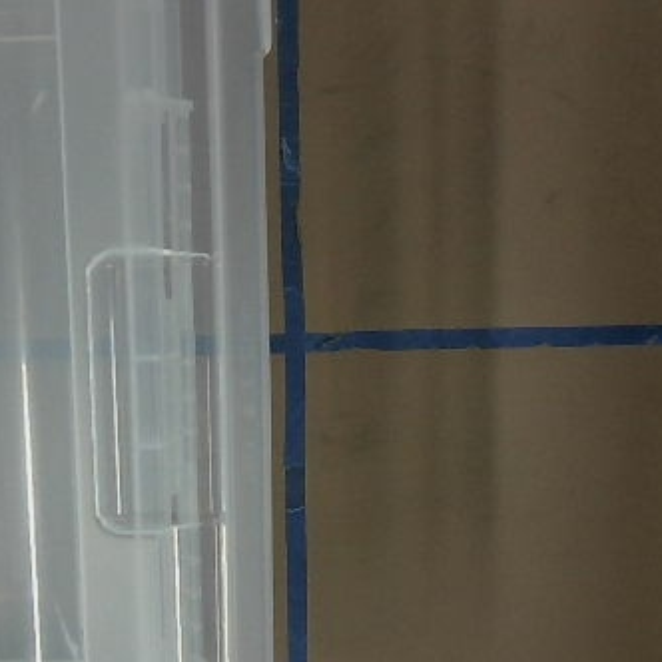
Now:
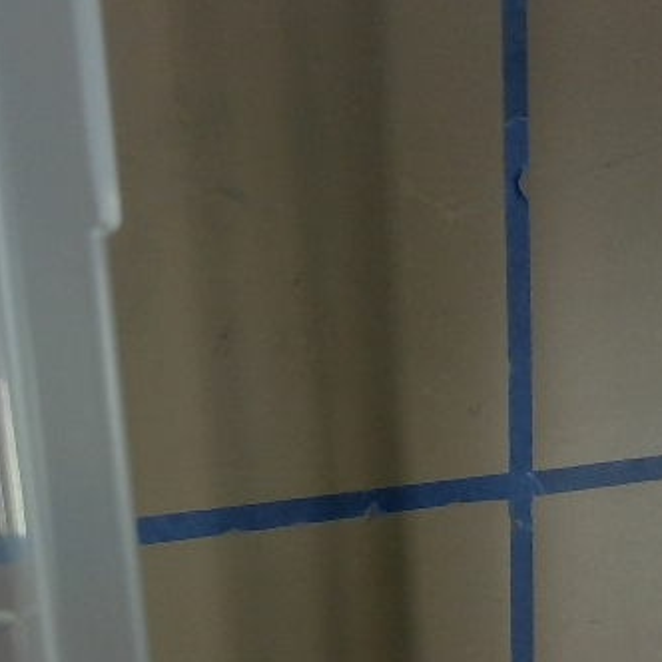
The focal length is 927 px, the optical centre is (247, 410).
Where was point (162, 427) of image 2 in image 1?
[499, 264]
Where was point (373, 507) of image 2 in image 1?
[654, 338]
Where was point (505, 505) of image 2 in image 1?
out of view
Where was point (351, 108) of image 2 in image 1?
[659, 36]
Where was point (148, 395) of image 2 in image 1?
[491, 240]
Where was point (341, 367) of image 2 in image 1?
[637, 229]
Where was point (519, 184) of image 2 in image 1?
out of view
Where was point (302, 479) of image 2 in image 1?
[600, 311]
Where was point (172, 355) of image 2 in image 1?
[511, 212]
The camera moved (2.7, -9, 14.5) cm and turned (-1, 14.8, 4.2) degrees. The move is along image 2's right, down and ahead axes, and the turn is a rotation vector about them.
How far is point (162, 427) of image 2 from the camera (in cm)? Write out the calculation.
Same point in image 1: (499, 264)
Lens distortion: small
Without the rotation = (499, 264) rotated by (1, -14.8, -4.2) degrees = (243, 244)
Shift in y = 244 - 427 = -183 px
Pixels from centre = 244 - 410 = -166 px
Depth = (focal length * move down - pixels from centre * move ahead) / shift = (927 * (-9) - (-166) * 14.5) / (-183) = (-8343 - (-2407)) / (-183) = -5936 / (-183) = 32.4 cm
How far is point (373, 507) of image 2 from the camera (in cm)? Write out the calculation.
Same point in image 1: (654, 338)
Lens distortion: small
Without the rotation = (654, 338) rotated by (1, -14.8, -4.2) degrees = (387, 308)
Shift in y = 308 - 507 = -199 px
Pixels from centre = 308 - 410 = -102 px
Depth = (focal length * move down - pixels from centre * move ahead) / shift = (927 * (-9) - (-102) * 14.5) / (-199) = (-8343 - (-1479)) / (-199) = -6864 / (-199) = 34.5 cm
